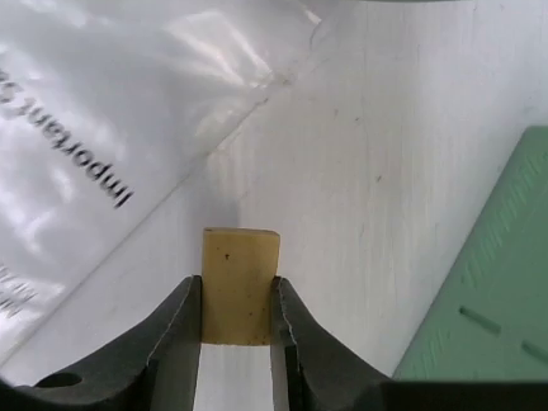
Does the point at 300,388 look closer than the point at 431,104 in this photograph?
Yes

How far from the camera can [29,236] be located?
0.570 ft

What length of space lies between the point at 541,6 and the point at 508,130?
5.1cm

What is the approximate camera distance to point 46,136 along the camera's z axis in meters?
0.170

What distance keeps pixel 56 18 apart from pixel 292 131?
9.1cm

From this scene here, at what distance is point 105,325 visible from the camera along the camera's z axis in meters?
0.187

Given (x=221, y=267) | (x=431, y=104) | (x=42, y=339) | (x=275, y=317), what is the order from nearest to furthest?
(x=275, y=317), (x=221, y=267), (x=42, y=339), (x=431, y=104)

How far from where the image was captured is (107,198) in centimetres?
17.9

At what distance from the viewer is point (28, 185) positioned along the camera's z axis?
171 mm

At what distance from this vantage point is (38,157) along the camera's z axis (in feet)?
0.559

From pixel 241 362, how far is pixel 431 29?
15.4 centimetres

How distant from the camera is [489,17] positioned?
0.678 ft

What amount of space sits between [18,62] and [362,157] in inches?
5.09

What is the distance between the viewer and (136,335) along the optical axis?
0.318ft

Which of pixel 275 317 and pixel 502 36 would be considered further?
pixel 502 36

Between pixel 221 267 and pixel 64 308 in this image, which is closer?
pixel 221 267

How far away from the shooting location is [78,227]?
17.8 centimetres

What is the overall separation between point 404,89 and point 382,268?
74mm

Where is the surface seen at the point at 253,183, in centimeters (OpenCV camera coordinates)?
(-0.8, -0.8, 19.3)

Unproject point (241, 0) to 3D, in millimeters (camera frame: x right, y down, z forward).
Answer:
(-12, -73, 181)

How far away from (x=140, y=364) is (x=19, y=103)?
122 mm

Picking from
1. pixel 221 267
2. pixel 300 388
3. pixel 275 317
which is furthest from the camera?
pixel 221 267

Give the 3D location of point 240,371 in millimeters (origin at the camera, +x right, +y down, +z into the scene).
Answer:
(-14, 69, 203)
